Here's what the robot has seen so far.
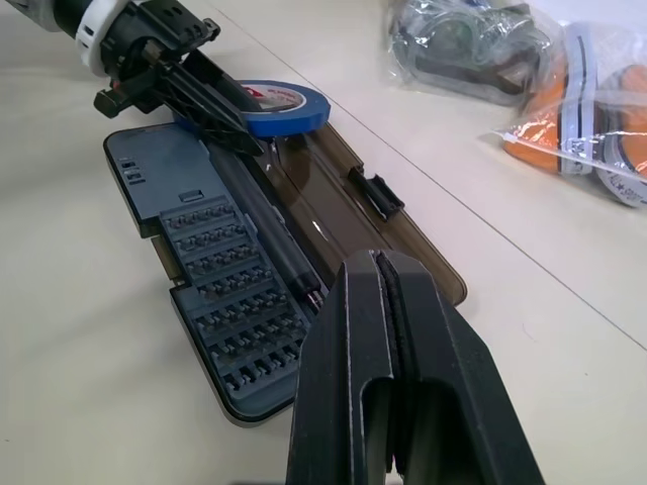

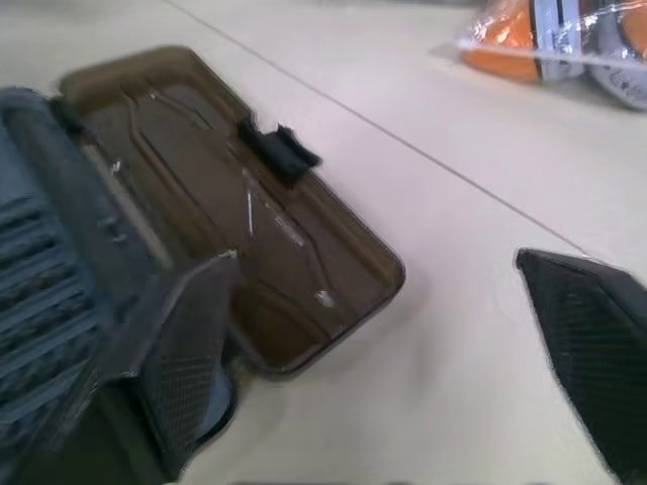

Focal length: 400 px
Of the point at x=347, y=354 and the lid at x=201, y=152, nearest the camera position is the point at x=347, y=354.
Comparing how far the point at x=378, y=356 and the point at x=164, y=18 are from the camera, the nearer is the point at x=378, y=356.
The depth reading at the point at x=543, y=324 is nine centimetres.
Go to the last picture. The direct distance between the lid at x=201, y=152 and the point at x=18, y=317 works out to twelve centimetres.
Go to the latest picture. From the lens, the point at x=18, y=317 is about fourteen centimetres away.
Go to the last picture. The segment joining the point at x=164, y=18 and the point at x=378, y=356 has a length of thirty centimetres.
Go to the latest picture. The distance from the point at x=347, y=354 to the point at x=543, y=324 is nine centimetres.
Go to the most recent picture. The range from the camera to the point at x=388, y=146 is twenty-five centimetres.
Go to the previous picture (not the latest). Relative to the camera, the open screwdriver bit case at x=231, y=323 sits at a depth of twenty centimetres.
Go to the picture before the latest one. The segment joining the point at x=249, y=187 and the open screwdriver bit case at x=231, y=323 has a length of nine centimetres.
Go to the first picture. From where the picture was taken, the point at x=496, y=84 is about forty-six centimetres away.
